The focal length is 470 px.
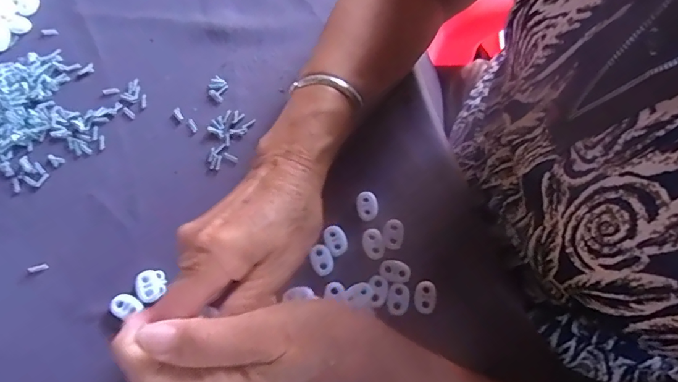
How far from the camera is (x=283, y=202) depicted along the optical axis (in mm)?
273

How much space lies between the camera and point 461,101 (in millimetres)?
481

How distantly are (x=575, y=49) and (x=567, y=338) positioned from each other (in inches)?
9.43

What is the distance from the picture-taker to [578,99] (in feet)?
0.76

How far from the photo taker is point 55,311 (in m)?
0.34

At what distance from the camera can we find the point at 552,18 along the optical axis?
0.24 meters

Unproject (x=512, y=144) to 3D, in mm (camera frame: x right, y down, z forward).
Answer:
(111, -30, 296)

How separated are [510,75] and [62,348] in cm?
35.3

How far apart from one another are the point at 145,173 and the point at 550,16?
30.4cm

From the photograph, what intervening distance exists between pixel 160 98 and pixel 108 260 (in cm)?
13.8

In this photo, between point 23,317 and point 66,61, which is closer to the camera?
point 23,317

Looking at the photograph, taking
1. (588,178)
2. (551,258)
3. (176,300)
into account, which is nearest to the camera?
(588,178)

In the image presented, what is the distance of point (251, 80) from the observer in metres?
0.40

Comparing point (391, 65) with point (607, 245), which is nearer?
point (607, 245)

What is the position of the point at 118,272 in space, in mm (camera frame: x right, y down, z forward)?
(-157, 58, 342)

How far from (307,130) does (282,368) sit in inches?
5.80

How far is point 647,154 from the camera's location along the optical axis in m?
0.19

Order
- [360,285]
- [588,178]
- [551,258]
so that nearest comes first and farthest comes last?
[588,178]
[551,258]
[360,285]

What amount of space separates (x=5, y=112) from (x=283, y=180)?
253 millimetres

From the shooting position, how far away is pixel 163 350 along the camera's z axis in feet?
0.73

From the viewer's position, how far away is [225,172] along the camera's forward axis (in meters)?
0.37

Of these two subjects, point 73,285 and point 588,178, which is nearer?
point 588,178

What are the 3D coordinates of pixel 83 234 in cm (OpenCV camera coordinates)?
(-18.8, 3.2, 35.6)
